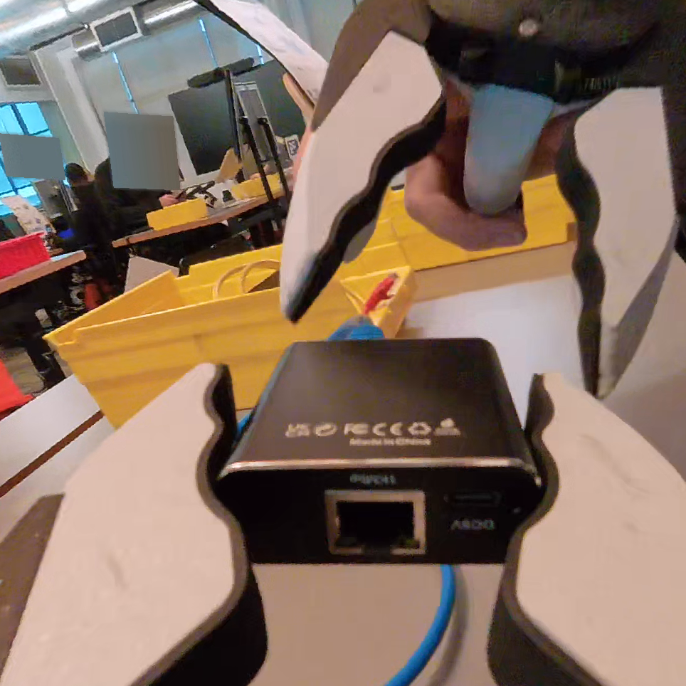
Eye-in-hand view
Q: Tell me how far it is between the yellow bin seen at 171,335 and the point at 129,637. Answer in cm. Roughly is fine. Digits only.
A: 44
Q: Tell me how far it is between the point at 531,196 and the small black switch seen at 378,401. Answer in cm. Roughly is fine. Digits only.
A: 72
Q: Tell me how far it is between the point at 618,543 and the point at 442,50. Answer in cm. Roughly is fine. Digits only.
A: 17
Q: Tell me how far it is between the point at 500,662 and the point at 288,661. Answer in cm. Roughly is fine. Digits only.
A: 19
